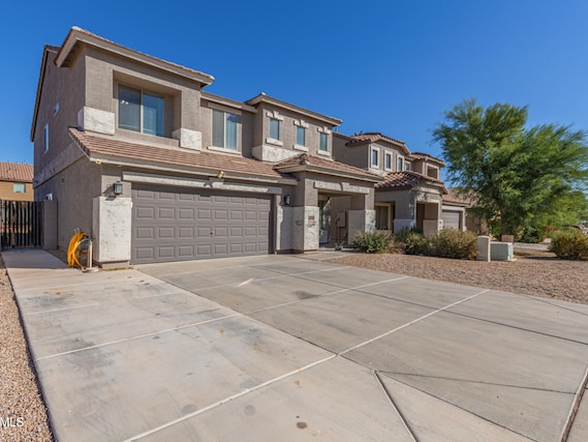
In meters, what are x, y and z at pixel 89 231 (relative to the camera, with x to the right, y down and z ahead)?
(-6.38, 0.32, 9.72)

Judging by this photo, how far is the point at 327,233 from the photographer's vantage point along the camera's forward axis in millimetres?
19176

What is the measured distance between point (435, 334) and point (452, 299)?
2.35 m

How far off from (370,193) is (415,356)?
13400mm

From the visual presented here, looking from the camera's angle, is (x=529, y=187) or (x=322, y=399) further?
(x=529, y=187)

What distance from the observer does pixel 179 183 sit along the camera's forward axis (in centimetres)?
1070

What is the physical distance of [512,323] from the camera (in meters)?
5.28

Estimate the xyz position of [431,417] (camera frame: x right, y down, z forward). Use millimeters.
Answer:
(1163, 1668, 2774)

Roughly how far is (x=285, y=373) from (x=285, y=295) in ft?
10.7

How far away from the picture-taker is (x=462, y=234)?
1401cm

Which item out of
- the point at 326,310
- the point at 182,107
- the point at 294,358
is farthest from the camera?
the point at 182,107

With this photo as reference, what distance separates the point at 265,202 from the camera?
13.5m

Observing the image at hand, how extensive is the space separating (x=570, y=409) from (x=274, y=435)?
2.69 metres

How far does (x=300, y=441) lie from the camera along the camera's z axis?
7.90ft

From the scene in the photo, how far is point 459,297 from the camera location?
6.88 metres

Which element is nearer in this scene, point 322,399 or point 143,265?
point 322,399

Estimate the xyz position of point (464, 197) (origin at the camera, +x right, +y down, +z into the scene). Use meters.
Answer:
(9.95, -1.39, 19.20)

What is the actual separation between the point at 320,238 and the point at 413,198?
5875 mm

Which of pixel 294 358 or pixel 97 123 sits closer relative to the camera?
pixel 294 358

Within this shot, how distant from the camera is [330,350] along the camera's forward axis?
13.3 ft

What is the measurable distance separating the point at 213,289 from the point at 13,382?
13.3ft

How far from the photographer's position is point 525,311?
6.02 meters

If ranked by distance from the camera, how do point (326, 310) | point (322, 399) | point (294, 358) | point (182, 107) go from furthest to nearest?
1. point (182, 107)
2. point (326, 310)
3. point (294, 358)
4. point (322, 399)
